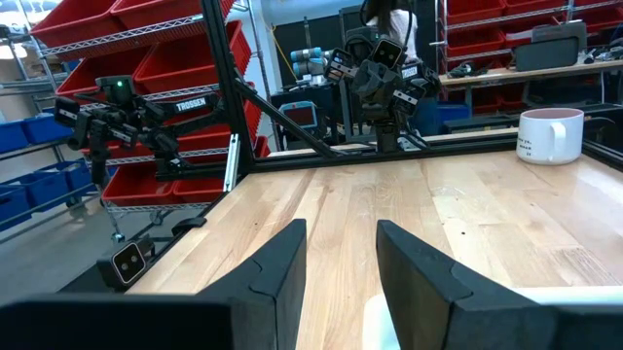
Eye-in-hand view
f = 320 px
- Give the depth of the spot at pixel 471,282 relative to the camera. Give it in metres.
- 0.06 m
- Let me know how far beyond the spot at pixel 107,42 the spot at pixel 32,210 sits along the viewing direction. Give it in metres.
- 1.05 m
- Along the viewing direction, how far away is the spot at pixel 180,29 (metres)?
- 1.70 m
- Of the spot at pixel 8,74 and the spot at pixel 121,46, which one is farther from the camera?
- the spot at pixel 8,74
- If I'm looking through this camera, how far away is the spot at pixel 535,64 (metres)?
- 2.80 m
